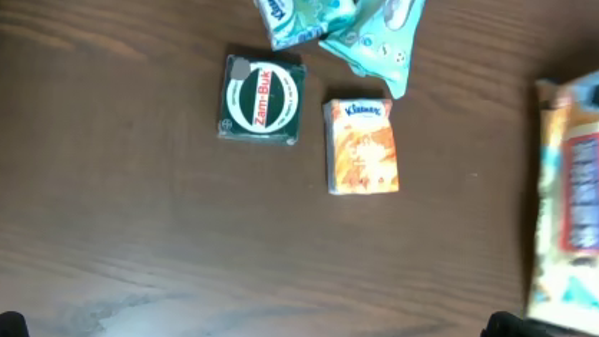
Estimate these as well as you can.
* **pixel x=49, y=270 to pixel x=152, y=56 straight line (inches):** 7
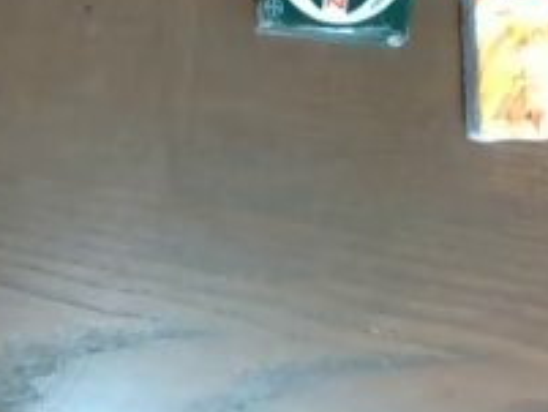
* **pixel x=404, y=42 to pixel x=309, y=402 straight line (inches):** 6
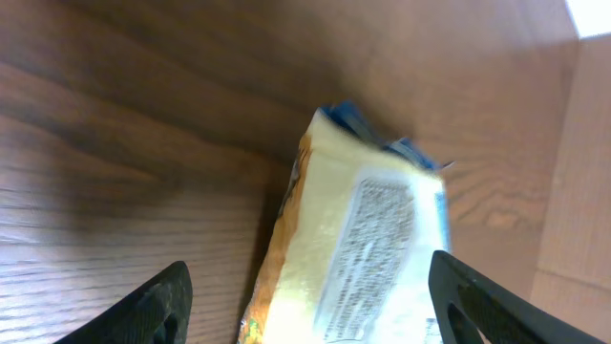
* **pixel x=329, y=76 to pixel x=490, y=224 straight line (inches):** 12
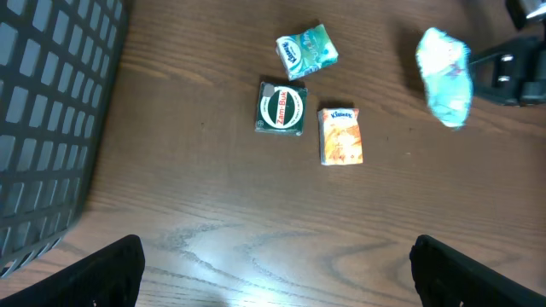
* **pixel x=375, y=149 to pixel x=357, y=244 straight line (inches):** 5
